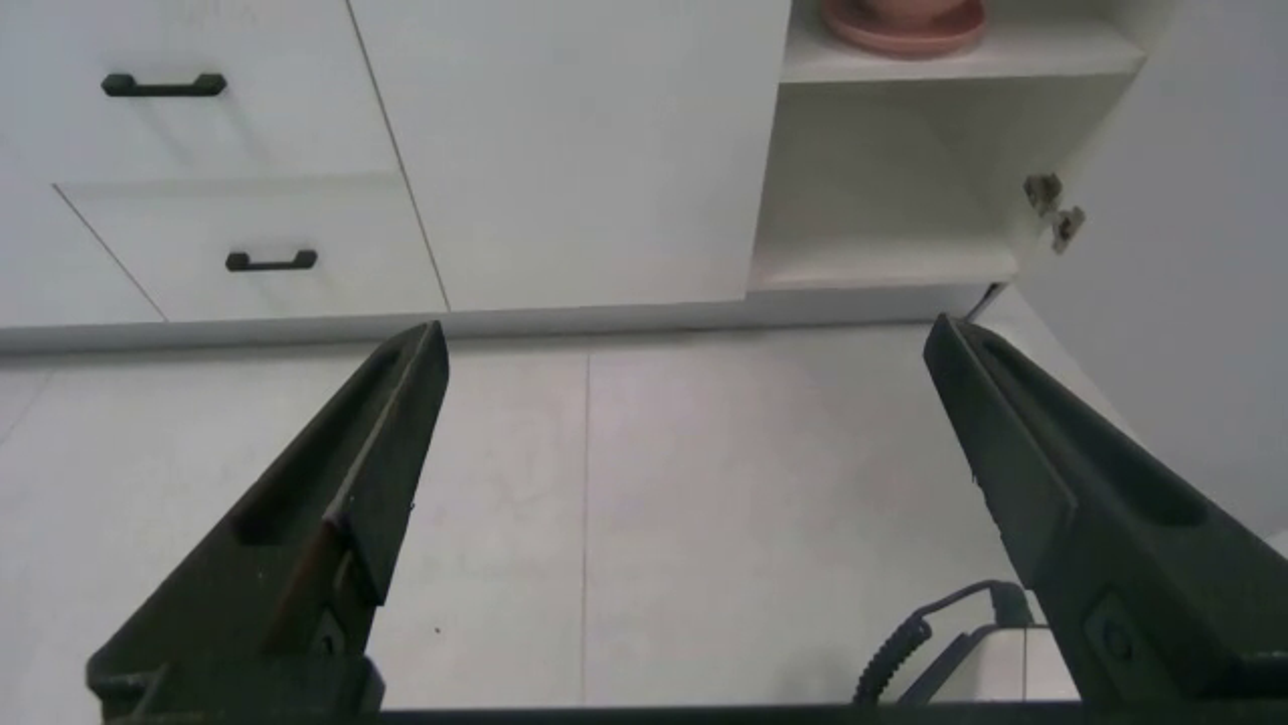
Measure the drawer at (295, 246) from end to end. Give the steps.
True span ≈ 35.9 cm
Edge pixels: (116, 254), (423, 242)
Span in pixels = √((423 - 116)² + (254 - 242)²) = 307 px
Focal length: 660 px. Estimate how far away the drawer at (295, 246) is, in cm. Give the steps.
Distance from the camera = focal length × true span / span in pixels = 660 × 35.9 / 307 = 77.2 cm
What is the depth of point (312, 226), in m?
0.74
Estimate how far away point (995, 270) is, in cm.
88.2
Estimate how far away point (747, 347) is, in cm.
97.1
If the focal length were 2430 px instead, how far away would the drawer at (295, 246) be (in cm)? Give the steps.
Distance from the camera = focal length × true span / span in pixels = 2430 × 35.9 / 307 = 284.2 cm
